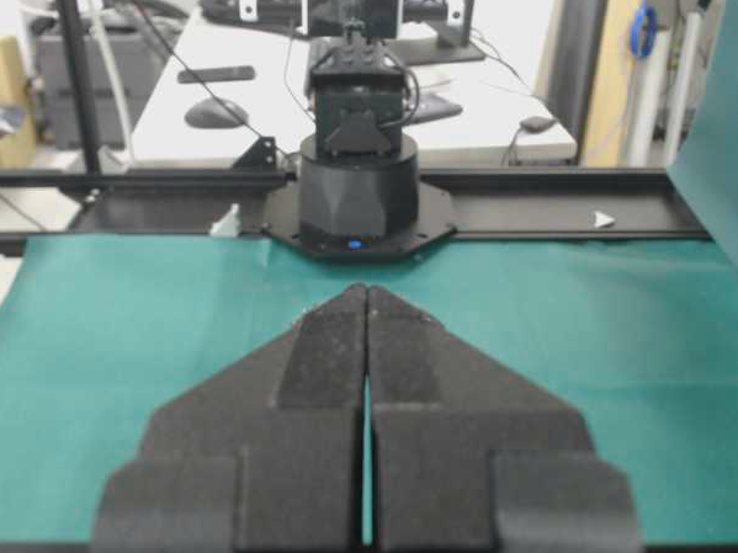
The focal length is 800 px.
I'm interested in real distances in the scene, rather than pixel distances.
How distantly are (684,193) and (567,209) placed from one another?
129mm

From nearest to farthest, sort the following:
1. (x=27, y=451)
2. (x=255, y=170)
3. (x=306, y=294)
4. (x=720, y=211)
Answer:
(x=27, y=451)
(x=306, y=294)
(x=720, y=211)
(x=255, y=170)

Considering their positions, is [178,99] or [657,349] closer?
[657,349]

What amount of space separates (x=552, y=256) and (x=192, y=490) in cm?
74.5

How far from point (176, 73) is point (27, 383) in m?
0.840

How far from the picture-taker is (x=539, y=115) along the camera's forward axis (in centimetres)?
119.5

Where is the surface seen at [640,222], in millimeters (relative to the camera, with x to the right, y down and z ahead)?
(296, -59, 877)

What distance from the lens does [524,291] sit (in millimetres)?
738

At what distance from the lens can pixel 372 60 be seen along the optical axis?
2.424ft

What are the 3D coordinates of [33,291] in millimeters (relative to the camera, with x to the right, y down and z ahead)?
(-304, 13, 725)

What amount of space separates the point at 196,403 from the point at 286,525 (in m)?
0.024

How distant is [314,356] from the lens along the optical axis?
4.42 inches

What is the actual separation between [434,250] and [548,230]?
0.433ft

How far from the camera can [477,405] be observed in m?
0.097

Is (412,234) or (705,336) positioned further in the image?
(412,234)

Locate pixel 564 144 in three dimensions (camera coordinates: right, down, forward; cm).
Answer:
(26.6, -17.9, 109.2)

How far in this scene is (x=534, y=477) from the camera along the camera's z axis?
8.2cm

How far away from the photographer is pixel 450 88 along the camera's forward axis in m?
1.304

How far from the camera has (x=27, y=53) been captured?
9.936 ft

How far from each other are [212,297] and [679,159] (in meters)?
0.545

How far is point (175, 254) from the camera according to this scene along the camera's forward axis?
788 millimetres

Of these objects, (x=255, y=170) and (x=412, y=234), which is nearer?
(x=412, y=234)

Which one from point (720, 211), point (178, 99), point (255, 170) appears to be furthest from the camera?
point (178, 99)
